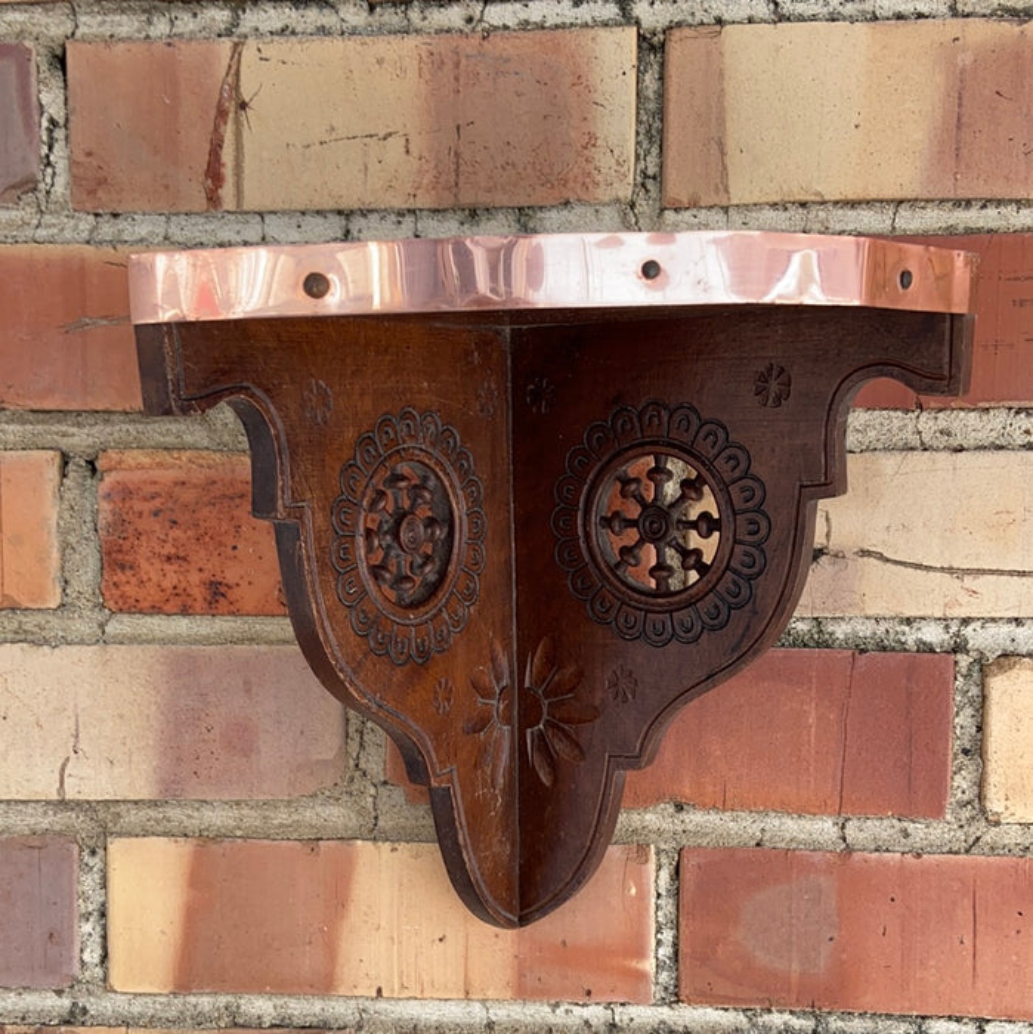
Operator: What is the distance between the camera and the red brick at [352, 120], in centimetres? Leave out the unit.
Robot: 79
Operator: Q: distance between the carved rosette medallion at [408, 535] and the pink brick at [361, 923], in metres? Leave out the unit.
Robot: 0.19
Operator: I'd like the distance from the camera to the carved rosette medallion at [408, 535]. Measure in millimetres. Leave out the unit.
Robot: 728
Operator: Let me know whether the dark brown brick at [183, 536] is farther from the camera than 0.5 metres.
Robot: Yep
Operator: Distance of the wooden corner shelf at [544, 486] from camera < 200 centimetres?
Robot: Yep
